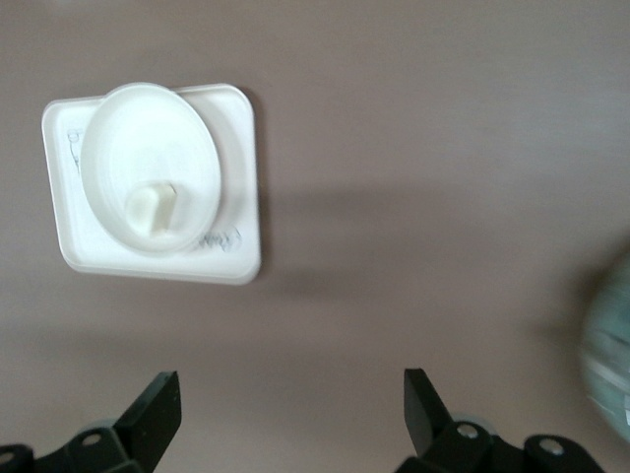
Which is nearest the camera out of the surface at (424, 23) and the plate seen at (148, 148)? The surface at (424, 23).
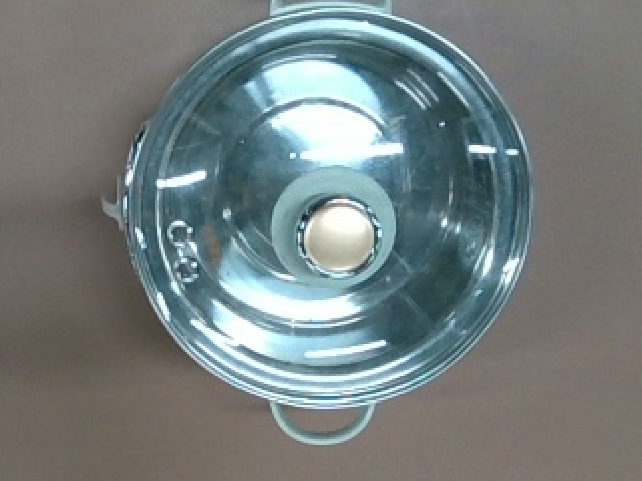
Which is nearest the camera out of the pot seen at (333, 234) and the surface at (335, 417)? The pot seen at (333, 234).
